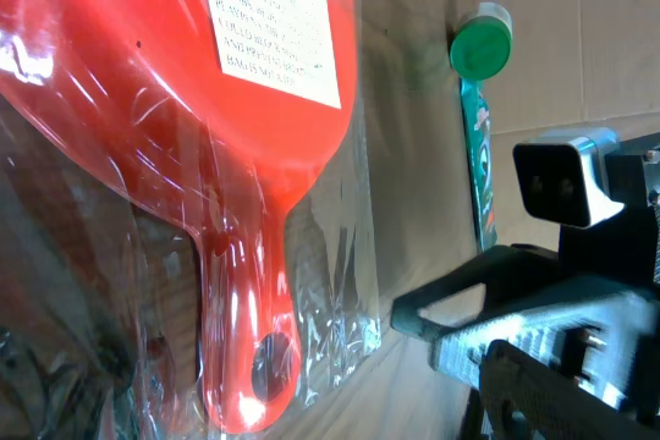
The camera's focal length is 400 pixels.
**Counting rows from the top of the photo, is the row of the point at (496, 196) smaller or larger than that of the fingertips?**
Smaller.

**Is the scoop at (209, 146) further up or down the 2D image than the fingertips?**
Up.

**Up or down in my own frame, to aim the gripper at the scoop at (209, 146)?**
Up.

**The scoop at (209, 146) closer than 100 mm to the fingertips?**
Yes.

